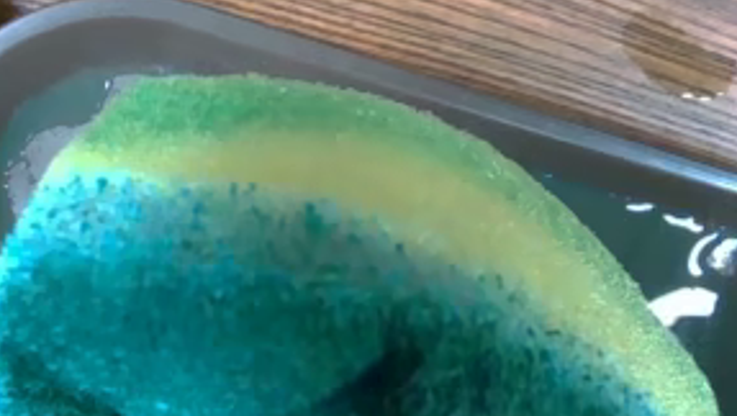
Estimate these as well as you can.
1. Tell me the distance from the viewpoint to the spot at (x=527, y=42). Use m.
0.200
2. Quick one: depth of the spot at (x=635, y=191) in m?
0.211
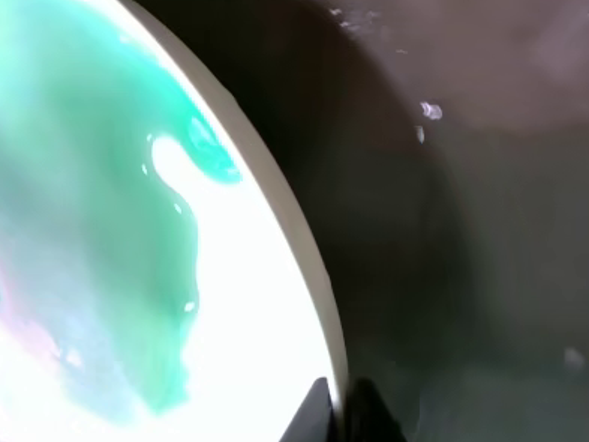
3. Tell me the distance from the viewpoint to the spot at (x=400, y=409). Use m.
0.109
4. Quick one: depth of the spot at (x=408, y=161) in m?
0.091
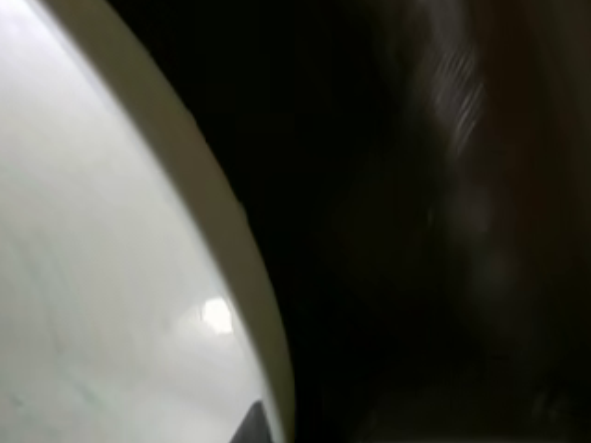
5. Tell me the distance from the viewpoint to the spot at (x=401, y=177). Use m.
0.076
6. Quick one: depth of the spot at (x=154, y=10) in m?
0.079
